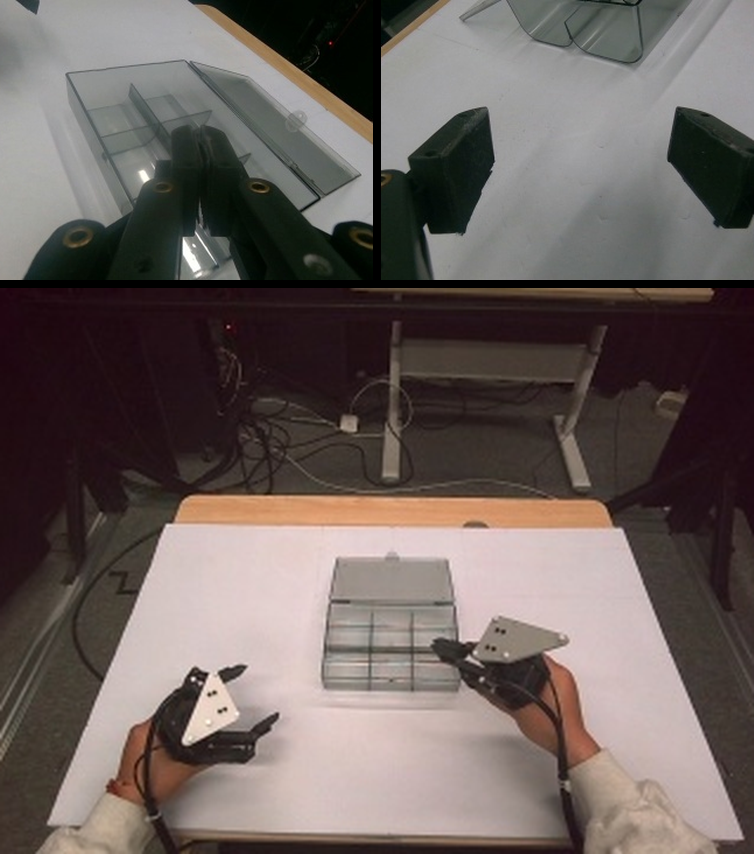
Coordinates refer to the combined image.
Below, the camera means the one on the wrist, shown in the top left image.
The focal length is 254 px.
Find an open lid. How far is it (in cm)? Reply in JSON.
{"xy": [272, 132], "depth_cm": 28.7}
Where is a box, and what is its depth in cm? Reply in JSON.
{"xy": [162, 134], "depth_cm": 22.6}
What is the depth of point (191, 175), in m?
0.080
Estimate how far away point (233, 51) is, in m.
0.413
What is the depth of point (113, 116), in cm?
24.9
